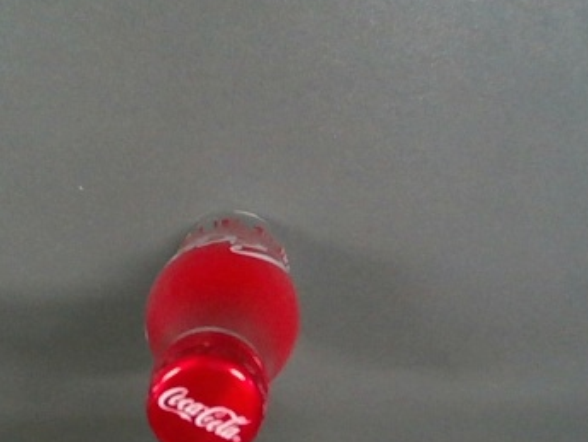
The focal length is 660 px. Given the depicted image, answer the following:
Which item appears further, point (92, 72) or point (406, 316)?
point (406, 316)

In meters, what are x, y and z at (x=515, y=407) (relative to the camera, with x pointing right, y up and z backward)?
(0.117, -0.098, -0.344)

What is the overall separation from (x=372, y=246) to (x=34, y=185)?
0.167 metres

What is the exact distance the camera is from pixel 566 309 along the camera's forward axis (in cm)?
34.0

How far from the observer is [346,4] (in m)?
0.314

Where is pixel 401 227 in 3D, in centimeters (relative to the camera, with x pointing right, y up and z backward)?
(5.3, -0.4, -32.9)

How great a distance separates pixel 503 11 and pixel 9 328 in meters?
0.285

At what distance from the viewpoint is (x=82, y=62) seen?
308mm

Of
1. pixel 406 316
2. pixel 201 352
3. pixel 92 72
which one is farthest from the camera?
pixel 406 316

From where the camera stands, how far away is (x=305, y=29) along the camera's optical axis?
31.4cm

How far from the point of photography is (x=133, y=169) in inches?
12.43

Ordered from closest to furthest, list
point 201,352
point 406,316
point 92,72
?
point 201,352
point 92,72
point 406,316

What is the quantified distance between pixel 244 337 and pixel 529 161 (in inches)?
8.60

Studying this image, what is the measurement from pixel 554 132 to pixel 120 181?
21.3cm

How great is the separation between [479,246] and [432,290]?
32mm

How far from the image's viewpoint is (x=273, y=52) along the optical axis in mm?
315

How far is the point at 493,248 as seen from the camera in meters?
0.333

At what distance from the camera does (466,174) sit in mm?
328

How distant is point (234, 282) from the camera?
194 millimetres

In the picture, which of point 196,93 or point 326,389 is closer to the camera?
point 196,93

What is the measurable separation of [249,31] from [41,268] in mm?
152

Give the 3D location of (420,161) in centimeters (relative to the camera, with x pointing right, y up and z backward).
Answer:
(6.1, 2.9, -32.6)

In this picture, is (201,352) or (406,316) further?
(406,316)
